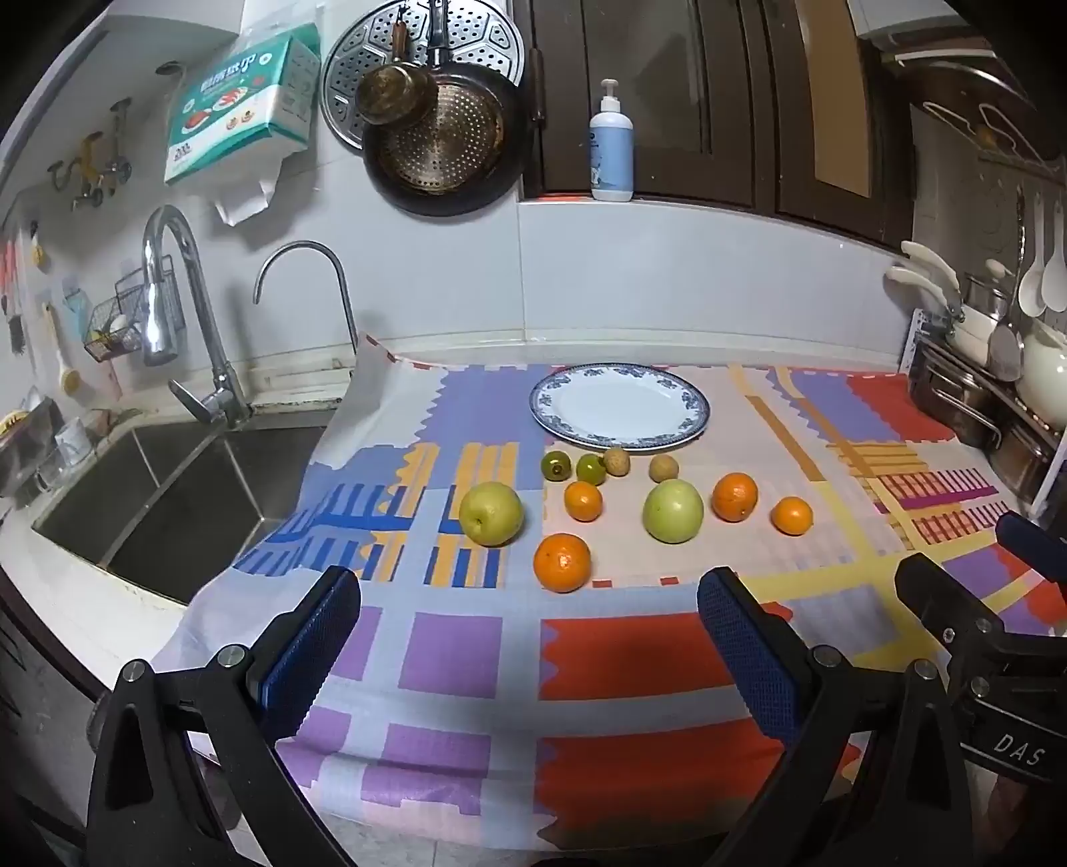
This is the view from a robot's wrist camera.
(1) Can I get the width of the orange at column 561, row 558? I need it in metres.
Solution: 0.039
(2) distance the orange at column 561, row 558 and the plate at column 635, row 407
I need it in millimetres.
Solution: 277
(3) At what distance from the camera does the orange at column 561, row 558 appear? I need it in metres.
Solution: 0.264
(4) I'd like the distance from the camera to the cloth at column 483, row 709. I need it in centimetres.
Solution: 20.5
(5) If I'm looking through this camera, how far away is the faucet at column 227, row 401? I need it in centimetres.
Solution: 53.6
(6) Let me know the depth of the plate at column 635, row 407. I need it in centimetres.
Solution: 48.7
